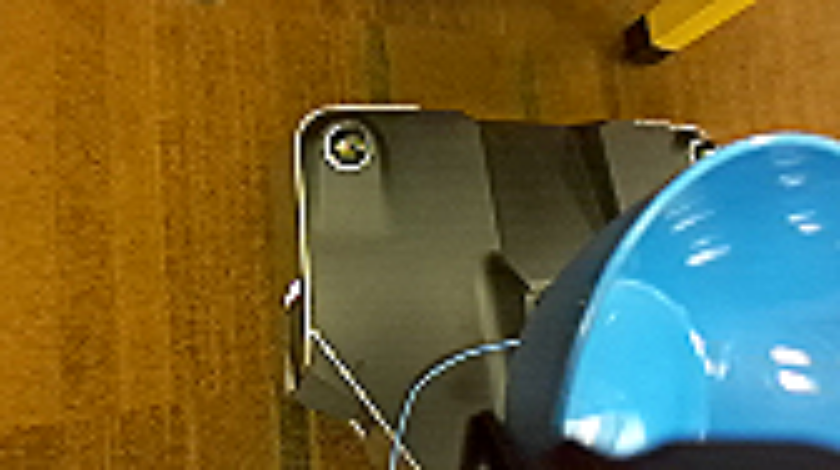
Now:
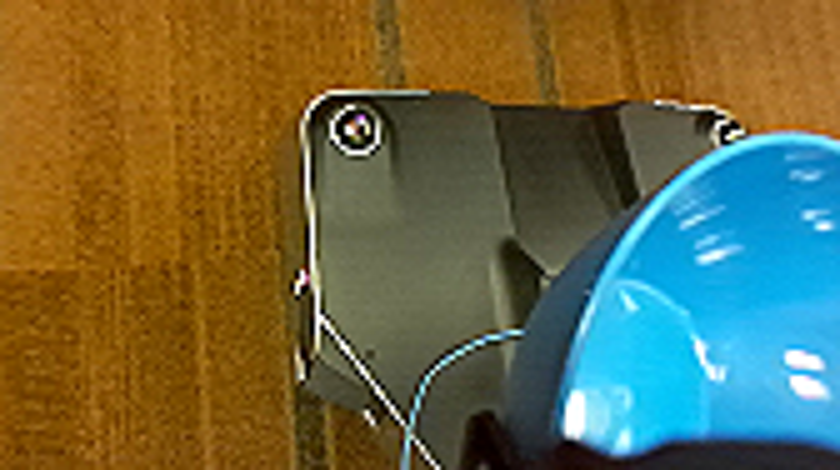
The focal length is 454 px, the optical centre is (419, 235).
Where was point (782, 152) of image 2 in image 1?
moved
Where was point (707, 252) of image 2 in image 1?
moved
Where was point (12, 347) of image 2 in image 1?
out of view
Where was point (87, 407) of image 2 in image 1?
out of view
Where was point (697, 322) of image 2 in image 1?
moved
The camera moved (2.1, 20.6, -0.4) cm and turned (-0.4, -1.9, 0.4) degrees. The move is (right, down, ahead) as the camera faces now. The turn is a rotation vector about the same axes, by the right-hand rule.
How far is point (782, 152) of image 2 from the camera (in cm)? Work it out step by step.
Same point in image 1: it moved, so can't triangulate
Depth by eye ≈ 13.0 cm
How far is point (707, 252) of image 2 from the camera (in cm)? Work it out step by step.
Same point in image 1: it moved, so can't triangulate
Depth by eye ≈ 16.0 cm
